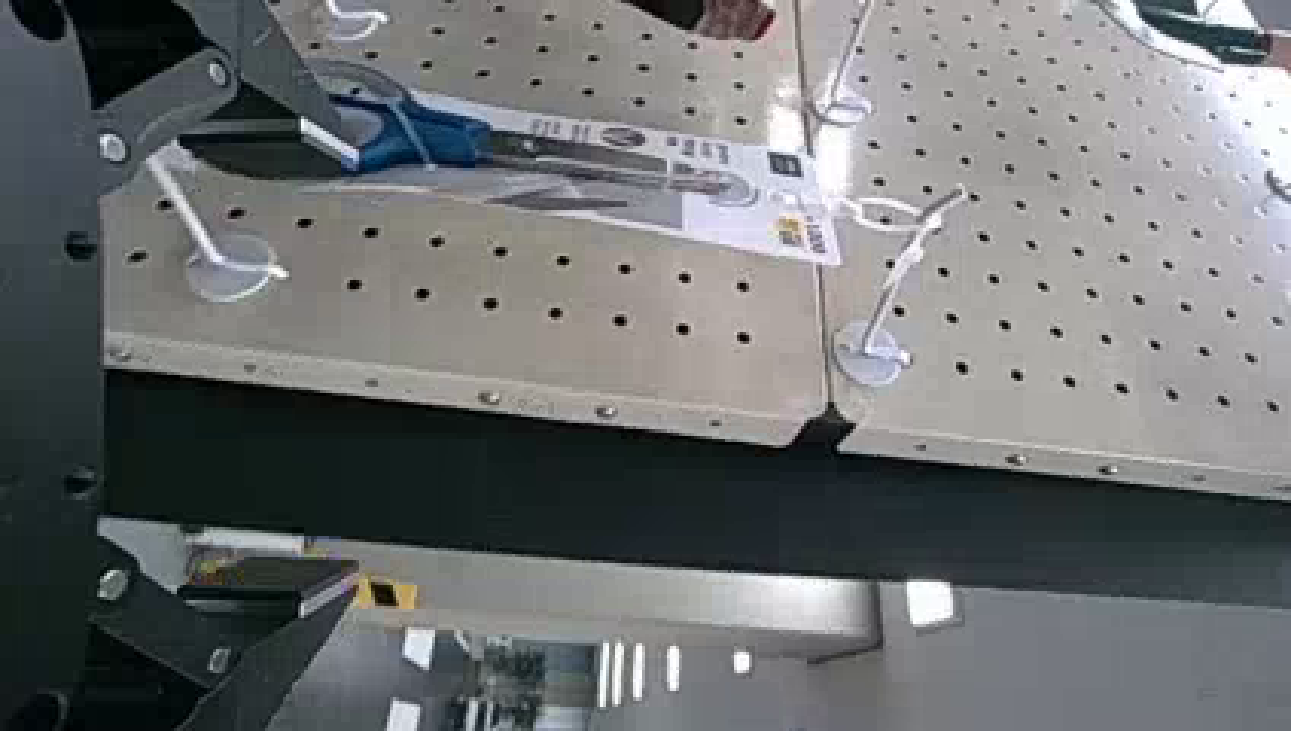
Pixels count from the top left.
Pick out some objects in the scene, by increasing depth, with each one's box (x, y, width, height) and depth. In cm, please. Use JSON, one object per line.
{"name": "blue handled scissors", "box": [311, 61, 420, 134], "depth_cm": 20.8}
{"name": "white metal hook", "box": [146, 155, 143, 147], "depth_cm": 26.9}
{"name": "white metal hook", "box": [834, 186, 134, 201], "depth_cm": 30.8}
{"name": "white metal hook", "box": [810, 0, 64, 128], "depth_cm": 39.2}

